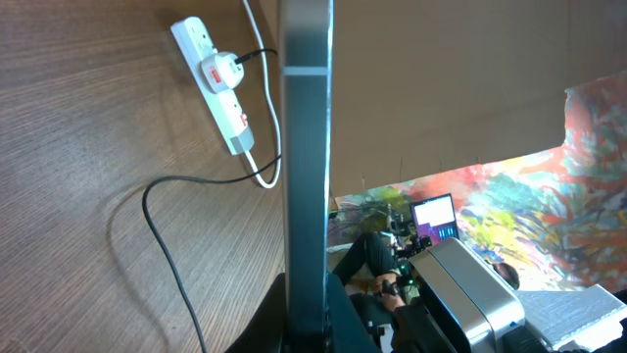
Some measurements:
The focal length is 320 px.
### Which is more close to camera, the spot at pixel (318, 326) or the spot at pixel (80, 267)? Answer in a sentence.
In this photo, of the spot at pixel (318, 326) and the spot at pixel (80, 267), the one closer to the camera is the spot at pixel (318, 326).

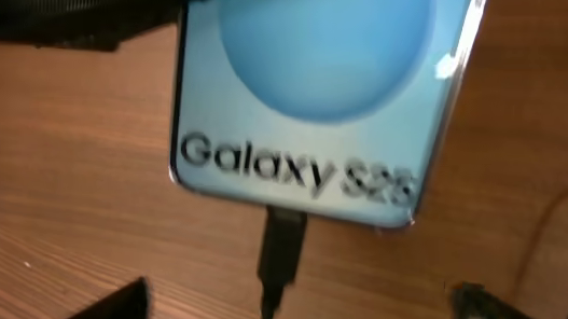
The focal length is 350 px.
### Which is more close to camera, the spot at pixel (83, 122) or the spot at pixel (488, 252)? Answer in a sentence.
In this photo, of the spot at pixel (83, 122) and the spot at pixel (488, 252), the one closer to the camera is the spot at pixel (488, 252).

